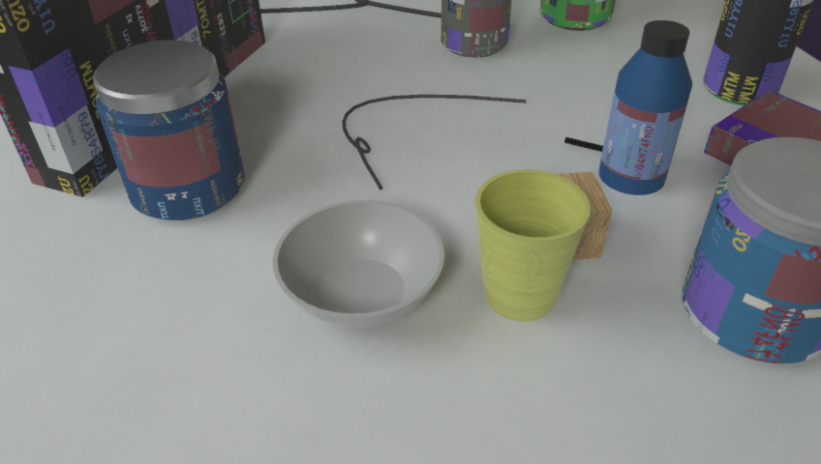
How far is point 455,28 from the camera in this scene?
0.693m

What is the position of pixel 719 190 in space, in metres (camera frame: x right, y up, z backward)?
(0.175, 0.023, -0.402)

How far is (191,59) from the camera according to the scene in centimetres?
49.1

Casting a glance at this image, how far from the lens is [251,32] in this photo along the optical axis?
0.711m

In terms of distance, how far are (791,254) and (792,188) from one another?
37 mm

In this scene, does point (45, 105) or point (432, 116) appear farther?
point (432, 116)

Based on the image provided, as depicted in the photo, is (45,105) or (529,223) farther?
(45,105)

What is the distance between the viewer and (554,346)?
0.432 metres

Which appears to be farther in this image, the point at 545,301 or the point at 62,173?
the point at 62,173

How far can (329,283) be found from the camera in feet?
1.540

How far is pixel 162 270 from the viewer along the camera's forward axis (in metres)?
0.487

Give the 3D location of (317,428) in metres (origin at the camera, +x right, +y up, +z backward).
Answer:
(-0.051, -0.109, -0.391)

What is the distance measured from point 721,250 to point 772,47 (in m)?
0.290

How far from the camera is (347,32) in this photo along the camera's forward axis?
75.8cm

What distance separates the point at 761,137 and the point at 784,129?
0.026m

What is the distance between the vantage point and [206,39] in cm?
64.6

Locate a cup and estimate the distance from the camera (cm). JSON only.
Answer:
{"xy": [523, 260], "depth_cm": 40.3}

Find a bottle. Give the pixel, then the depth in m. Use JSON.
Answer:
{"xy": [647, 111], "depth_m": 0.495}

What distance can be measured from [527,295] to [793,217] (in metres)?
0.148
